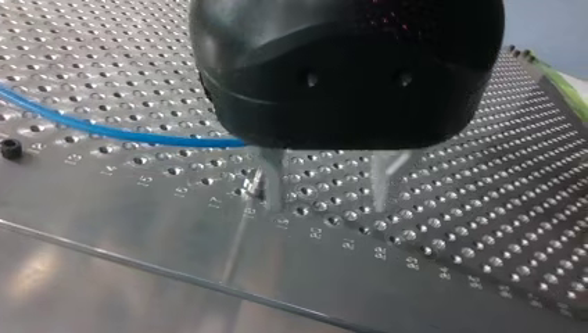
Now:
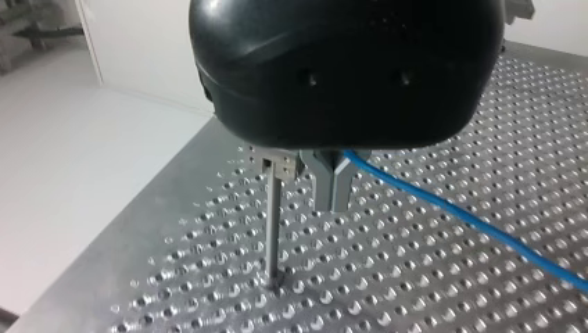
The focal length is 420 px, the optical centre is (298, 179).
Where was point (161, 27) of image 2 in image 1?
out of view
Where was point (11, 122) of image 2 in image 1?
out of view
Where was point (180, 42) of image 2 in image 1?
out of view
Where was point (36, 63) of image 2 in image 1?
out of view
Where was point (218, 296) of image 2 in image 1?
out of view
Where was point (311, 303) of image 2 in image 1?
out of view
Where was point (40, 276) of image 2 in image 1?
out of view
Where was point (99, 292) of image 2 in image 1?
out of view
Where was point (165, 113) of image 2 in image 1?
out of view
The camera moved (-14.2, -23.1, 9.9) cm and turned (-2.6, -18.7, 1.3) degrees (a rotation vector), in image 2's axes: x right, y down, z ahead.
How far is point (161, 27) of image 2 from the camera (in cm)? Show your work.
In image 1: out of view, so can't triangulate
Depth ≈ 140.2 cm
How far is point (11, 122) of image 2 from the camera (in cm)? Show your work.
In image 1: out of view, so can't triangulate
Depth ≈ 151.3 cm
